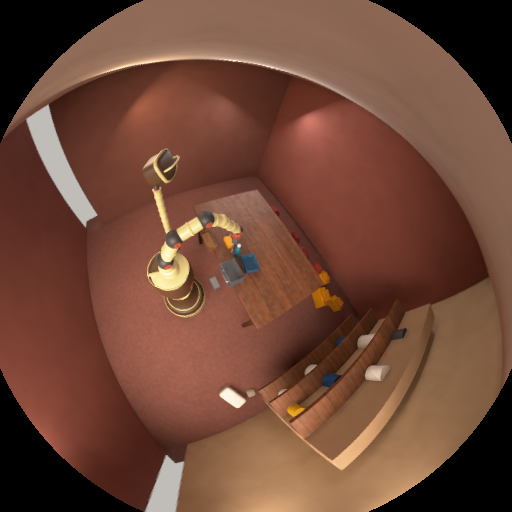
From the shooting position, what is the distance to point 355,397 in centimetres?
73.3

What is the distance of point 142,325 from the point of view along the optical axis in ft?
5.691

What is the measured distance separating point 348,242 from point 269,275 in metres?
1.455

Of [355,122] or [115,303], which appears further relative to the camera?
[115,303]

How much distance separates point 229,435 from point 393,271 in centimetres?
298.1

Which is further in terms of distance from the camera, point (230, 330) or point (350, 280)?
point (350, 280)

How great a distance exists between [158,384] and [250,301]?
66.83 inches

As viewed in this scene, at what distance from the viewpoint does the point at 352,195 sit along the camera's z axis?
1911mm

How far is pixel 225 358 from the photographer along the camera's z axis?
183.8 centimetres

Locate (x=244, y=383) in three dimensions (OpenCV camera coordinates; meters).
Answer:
(-0.148, 1.635, 1.729)

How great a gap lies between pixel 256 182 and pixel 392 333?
3.539 metres

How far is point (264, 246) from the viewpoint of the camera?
1786 millimetres

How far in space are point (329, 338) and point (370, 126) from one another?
2.600 metres

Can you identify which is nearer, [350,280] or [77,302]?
[77,302]

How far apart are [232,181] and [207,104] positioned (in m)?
1.779

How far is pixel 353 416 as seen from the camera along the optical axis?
57.0cm

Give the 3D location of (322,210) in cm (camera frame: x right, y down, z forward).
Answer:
(105.8, -72.4, 247.3)

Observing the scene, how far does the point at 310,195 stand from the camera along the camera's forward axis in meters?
2.556

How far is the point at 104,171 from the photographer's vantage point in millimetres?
1500

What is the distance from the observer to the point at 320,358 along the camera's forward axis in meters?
1.602

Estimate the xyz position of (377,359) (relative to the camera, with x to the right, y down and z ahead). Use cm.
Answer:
(99.6, 84.8, 94.1)
